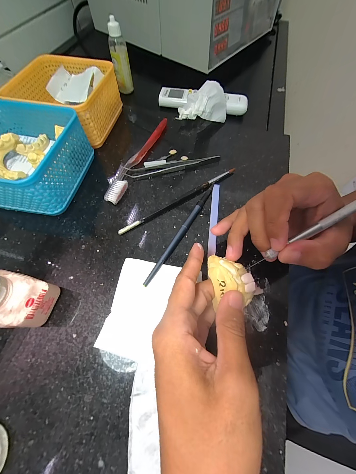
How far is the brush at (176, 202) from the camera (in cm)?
24.6
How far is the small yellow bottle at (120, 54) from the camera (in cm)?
35.6
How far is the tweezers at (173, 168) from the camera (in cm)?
27.0
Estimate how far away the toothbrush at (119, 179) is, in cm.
27.6
